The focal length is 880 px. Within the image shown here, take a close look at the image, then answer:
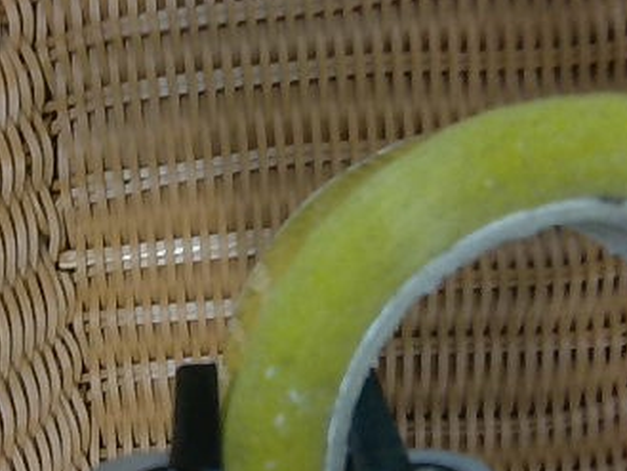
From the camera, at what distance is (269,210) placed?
25.4 centimetres

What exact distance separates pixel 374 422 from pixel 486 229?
0.032 meters

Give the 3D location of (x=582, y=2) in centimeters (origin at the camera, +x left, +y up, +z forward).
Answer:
(-7.3, 6.4, 25.2)

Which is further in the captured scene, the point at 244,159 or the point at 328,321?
the point at 244,159

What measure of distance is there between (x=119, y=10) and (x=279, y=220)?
74mm

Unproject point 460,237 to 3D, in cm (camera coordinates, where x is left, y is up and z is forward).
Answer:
(-2.1, 0.0, 13.1)

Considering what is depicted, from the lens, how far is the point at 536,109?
13.2 centimetres

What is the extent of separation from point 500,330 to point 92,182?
0.125m

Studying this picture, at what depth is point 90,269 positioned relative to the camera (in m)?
0.252

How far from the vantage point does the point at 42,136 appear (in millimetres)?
237

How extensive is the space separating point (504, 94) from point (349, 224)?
138mm

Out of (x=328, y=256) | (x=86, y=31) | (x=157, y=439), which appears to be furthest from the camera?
(x=157, y=439)

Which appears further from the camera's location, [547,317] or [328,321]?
[547,317]

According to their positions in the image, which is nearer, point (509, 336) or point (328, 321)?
point (328, 321)

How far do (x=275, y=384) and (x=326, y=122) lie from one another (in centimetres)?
13.4

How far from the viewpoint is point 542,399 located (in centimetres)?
27.0

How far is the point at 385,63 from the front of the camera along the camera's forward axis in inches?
9.80

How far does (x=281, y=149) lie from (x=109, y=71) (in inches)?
2.09

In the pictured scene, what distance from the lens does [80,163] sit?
9.65 inches

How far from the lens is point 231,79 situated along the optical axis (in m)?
0.245

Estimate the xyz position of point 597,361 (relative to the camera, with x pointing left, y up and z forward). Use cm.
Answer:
(-8.1, -3.6, 26.8)

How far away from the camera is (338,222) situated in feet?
0.423

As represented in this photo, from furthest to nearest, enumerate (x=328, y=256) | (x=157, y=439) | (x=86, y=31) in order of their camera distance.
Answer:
(x=157, y=439)
(x=86, y=31)
(x=328, y=256)
